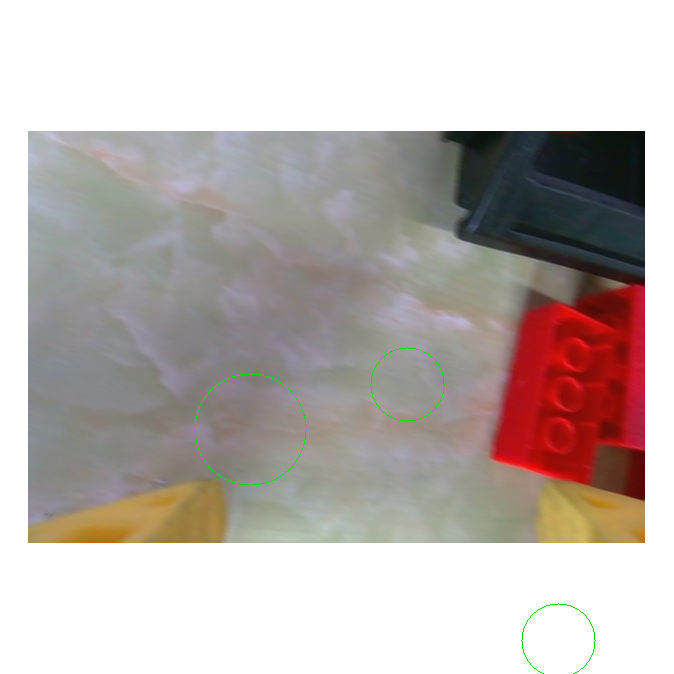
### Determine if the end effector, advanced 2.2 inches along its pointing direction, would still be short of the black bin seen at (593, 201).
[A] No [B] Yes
[B] Yes

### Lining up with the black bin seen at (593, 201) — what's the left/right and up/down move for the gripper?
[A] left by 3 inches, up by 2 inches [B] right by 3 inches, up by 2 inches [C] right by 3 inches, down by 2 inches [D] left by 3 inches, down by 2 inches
[B] right by 3 inches, up by 2 inches

